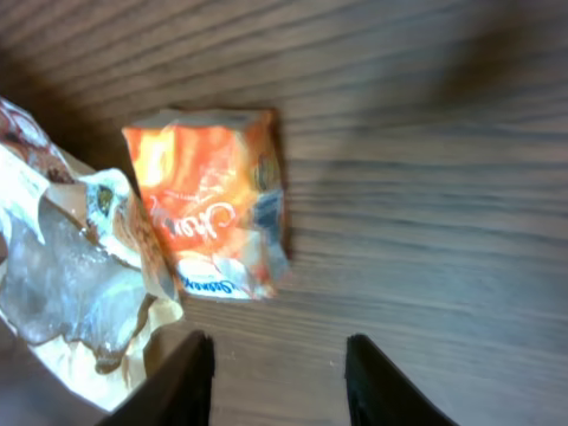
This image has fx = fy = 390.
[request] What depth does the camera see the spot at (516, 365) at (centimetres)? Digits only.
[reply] 14.9
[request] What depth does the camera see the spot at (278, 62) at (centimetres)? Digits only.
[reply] 13.2
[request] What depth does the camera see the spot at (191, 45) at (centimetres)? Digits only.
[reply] 14.1
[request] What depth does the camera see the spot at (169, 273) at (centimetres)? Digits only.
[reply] 16.2
